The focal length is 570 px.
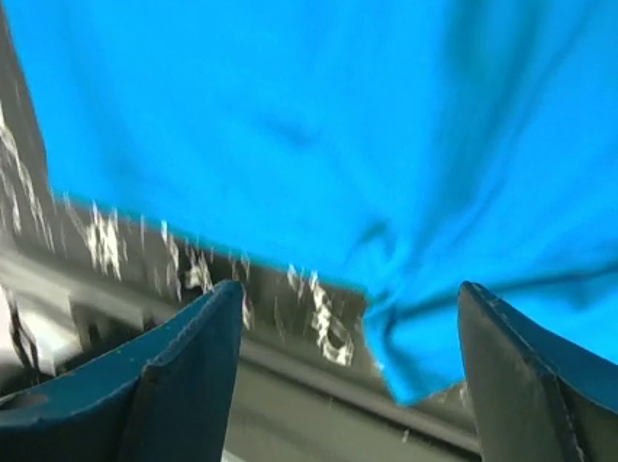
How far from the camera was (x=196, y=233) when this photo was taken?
43.7cm

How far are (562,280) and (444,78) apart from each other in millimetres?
104

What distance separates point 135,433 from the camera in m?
0.080

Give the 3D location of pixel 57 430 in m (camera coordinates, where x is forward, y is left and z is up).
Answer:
(0.060, 0.026, -0.021)

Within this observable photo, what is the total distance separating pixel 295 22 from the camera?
11.71 inches

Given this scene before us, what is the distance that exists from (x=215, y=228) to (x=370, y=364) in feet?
0.487

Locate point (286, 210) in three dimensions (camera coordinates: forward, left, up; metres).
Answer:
(0.361, 0.014, 0.013)

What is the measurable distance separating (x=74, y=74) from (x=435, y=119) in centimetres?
33.1

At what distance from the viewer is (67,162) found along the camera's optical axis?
1.740 feet

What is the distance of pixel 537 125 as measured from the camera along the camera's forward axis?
22.4 cm

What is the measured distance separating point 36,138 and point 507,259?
47.1 cm

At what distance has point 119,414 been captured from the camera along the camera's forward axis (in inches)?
2.97

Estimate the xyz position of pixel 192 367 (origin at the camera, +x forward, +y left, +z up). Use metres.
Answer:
(0.106, 0.021, -0.025)

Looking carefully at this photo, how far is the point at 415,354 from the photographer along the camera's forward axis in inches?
12.45

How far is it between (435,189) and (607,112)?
8.7 cm

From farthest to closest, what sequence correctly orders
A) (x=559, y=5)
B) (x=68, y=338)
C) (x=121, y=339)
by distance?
(x=68, y=338), (x=121, y=339), (x=559, y=5)

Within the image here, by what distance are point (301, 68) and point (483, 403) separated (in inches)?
8.99

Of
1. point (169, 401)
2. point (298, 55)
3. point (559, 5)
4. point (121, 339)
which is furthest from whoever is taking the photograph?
point (121, 339)

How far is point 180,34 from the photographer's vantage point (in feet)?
1.191

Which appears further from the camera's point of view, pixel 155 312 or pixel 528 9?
pixel 155 312

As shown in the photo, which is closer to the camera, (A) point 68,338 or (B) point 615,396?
(B) point 615,396

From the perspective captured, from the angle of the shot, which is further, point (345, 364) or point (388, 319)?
point (345, 364)

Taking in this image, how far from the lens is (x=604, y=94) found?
0.671 ft
